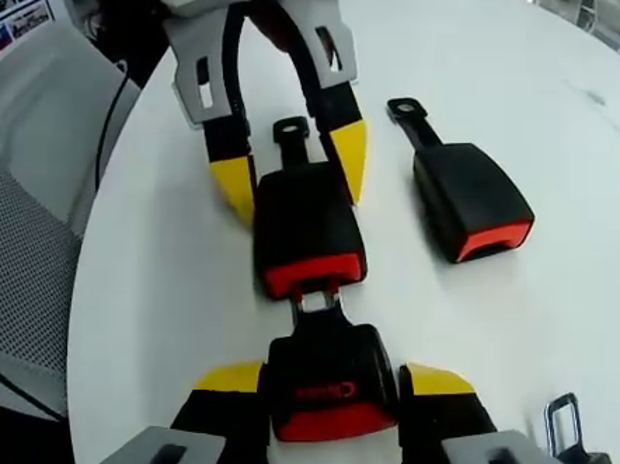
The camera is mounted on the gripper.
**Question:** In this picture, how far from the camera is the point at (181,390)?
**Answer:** 12.3 centimeters.

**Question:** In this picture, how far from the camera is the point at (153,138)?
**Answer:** 25.6 centimeters.

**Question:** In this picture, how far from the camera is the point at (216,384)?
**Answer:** 8.5 centimeters.

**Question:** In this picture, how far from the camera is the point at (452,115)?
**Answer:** 21.6 centimeters.

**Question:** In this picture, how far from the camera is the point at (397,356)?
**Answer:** 12.1 centimeters.

